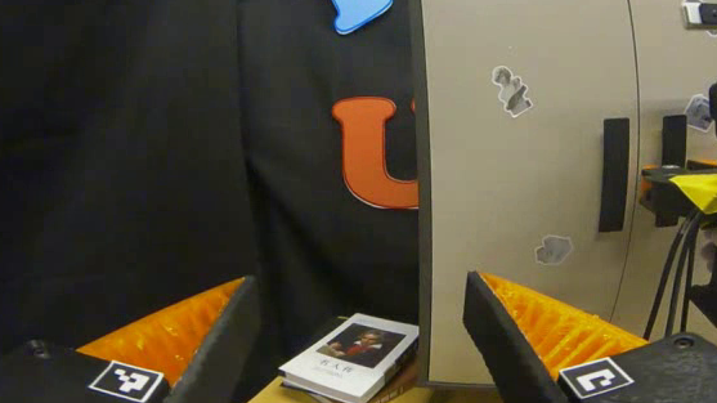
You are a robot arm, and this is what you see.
Query: Is the beige double-door shoe cabinet located at (528,19) at a shallower depth than the surface at (162,272)? Yes or no?
Result: yes
Query: Based on this photo, what's the distance between the beige double-door shoe cabinet located at (528,19) and the surface at (654,255)?
Result: 37.7 cm
Query: how far is it the surface at (645,104) to the surface at (309,122)
Result: 76.2 cm
Query: What distance separates the surface at (505,147) from the surface at (671,125)?
Result: 21.2 cm
Query: If I'm looking through this camera, how far away is the surface at (671,125)?
Result: 37.8 cm
Query: Which one's further back, the surface at (330,113) or the surface at (654,255)?
Result: the surface at (330,113)
Query: Could you estimate how far the surface at (645,104) is from the camera?
Result: 38.3 cm
Query: Please report the distance between the lens and the surface at (505,147).
Result: 45.1 cm
